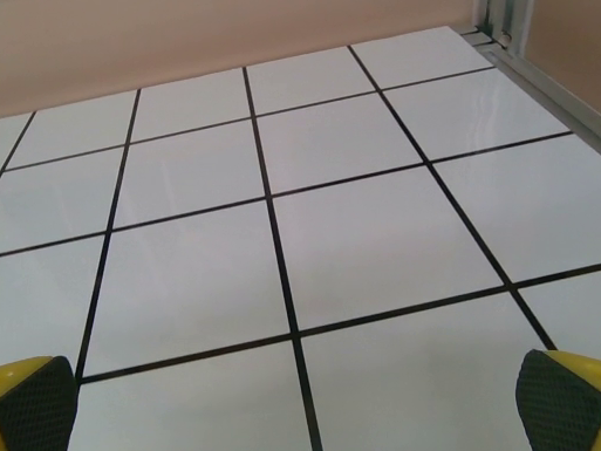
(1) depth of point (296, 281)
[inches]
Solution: 9.2 inches, roughly.
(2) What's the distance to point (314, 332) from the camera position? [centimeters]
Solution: Somewhere near 21.1 centimeters.
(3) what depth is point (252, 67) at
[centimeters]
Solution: Somewhere near 42.8 centimeters.
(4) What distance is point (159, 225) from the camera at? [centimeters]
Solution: Point (159, 225) sits about 27.9 centimeters away.
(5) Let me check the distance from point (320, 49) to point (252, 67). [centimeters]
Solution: It's about 7.2 centimeters.
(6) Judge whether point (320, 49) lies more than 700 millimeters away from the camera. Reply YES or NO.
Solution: NO
